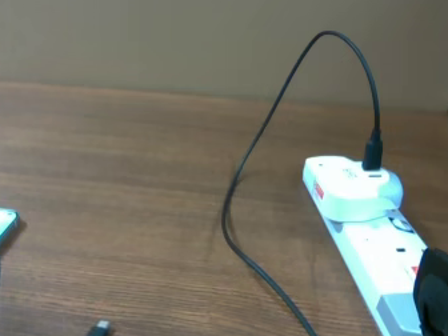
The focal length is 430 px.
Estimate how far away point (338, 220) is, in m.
0.37
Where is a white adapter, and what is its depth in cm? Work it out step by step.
Pixel: (355, 195)
Endpoints: (346, 263), (413, 230)
Size in the image = sqrt((413 - 346)^2 + (263 - 230)^2) = 75 px
Actual size: about 6.4 cm
Depth = focal length * actual size / size in the image = 430 * 6.4 / 75 = 36.7 cm
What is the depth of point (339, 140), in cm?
54.3
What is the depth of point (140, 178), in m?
0.45
